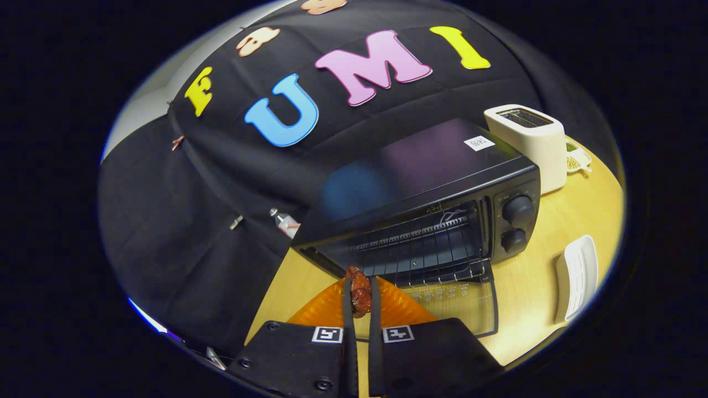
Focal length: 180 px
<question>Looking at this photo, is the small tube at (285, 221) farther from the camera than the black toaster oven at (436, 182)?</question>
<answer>Yes.</answer>
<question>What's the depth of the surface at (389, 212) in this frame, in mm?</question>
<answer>About 179 mm.</answer>
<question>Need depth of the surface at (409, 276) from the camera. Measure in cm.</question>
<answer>About 28.2 cm.</answer>
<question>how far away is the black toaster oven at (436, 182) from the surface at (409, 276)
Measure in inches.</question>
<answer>About 7.9 in.</answer>
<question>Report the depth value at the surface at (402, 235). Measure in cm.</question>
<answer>About 34.7 cm.</answer>
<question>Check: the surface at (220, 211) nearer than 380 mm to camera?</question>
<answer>No.</answer>
